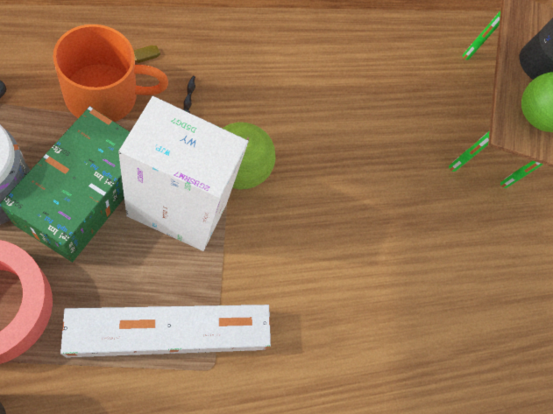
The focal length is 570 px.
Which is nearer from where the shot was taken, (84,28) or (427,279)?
(84,28)

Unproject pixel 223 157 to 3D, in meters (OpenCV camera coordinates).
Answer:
(-0.046, -0.043, 0.494)

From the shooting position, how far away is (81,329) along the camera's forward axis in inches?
21.73

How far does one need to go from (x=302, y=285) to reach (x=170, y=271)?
148mm

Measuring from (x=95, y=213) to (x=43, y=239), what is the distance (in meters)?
0.059

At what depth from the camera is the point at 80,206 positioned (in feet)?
1.839

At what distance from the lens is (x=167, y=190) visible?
51.3cm

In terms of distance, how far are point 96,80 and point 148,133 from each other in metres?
0.235

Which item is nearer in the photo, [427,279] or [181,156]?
[181,156]

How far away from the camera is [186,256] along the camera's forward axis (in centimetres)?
63.4

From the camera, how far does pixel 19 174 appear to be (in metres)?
0.560

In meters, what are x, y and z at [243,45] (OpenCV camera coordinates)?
(-0.044, -0.212, 0.742)

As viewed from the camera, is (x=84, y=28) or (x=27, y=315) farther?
(x=84, y=28)

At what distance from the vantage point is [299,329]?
63.2 centimetres

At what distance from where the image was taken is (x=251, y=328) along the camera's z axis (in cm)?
58.4

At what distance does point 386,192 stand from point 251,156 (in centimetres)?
19.4

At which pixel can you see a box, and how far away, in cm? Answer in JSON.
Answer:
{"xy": [165, 330], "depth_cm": 56.7}

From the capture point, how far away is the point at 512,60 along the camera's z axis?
2.223 feet
